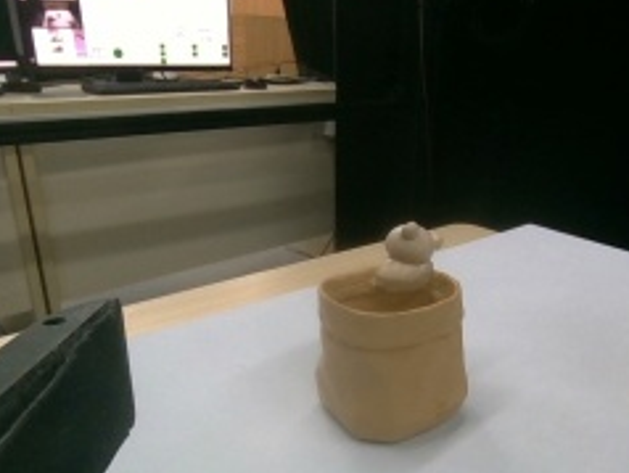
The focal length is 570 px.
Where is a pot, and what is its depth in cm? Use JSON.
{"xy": [392, 355], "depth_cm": 27.7}
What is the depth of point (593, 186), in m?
1.172
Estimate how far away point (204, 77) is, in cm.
179.0
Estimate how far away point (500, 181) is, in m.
1.397
